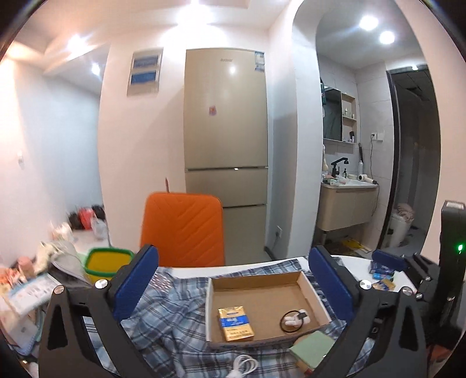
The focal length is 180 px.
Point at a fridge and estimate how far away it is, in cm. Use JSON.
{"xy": [225, 99], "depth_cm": 96.4}
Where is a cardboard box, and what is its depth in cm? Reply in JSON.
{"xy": [266, 297], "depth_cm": 37.7}
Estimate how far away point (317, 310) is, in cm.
30.1
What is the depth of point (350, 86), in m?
1.564
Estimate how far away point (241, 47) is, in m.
1.312
